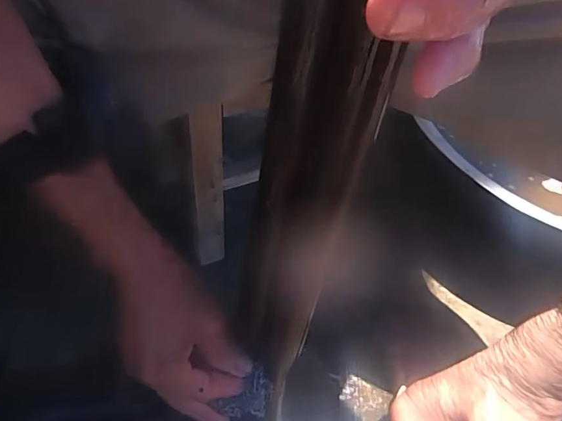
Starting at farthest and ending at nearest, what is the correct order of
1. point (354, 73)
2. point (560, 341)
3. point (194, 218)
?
point (194, 218) > point (560, 341) > point (354, 73)

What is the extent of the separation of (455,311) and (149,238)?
0.42 metres

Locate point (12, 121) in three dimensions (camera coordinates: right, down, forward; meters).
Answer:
(-0.135, -0.045, 0.221)

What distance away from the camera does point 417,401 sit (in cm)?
38.5

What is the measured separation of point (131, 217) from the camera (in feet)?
0.88

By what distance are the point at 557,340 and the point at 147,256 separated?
0.941 ft

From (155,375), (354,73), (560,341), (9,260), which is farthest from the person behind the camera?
(9,260)

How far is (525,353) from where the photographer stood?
326 mm

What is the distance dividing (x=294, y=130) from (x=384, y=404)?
14.10 inches

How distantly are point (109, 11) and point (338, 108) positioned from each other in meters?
0.19

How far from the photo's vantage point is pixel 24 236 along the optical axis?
524mm

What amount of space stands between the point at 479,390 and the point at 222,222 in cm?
29.9

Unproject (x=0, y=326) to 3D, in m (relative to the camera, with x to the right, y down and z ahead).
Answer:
(-0.309, 0.128, 0.485)

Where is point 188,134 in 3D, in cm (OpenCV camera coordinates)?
(-8.1, -6.7, 38.6)

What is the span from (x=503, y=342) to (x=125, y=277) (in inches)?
11.32

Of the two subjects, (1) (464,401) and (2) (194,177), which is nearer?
(1) (464,401)

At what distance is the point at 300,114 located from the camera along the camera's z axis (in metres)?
0.19

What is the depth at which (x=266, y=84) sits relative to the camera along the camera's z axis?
321 mm

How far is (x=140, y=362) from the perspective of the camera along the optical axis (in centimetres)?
26.9

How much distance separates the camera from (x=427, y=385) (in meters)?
0.39

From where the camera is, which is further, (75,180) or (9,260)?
(9,260)

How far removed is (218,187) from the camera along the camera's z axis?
1.477 feet

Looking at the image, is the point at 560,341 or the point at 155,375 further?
the point at 560,341
